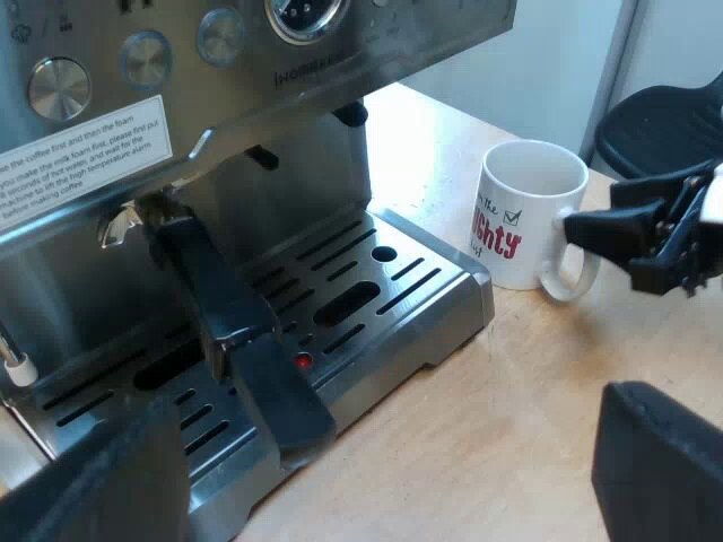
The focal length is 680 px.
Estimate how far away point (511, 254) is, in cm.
53.2
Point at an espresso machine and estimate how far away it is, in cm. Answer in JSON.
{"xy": [170, 124], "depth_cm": 23.7}
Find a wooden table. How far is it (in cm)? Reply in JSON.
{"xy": [531, 418], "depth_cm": 46.1}
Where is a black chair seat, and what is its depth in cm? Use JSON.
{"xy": [667, 120], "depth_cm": 116.6}
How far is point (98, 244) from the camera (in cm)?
36.8
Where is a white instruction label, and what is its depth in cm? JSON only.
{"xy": [78, 158], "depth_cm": 21.8}
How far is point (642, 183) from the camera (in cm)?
47.0
